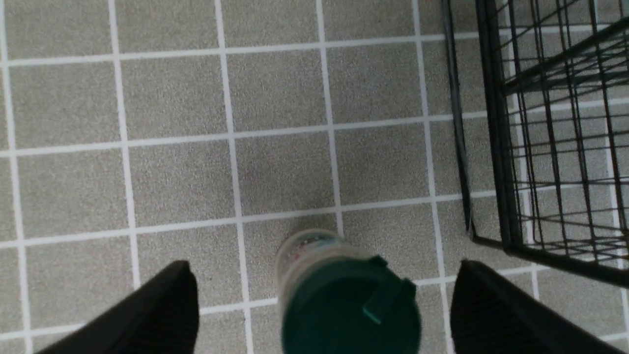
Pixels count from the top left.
How far away does the point at column 427, row 250 sit from the point where this was shot? about 28 cm
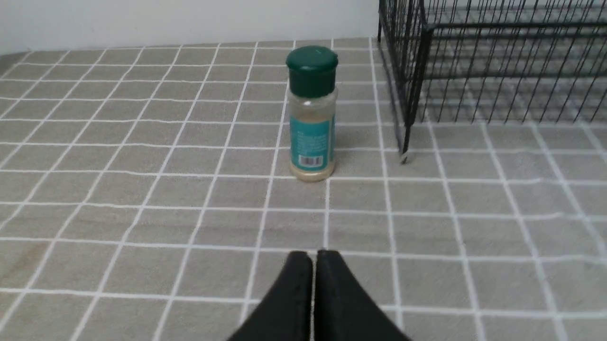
How far away does the point at column 565, row 235 sit from the point where this was shot? about 35 cm
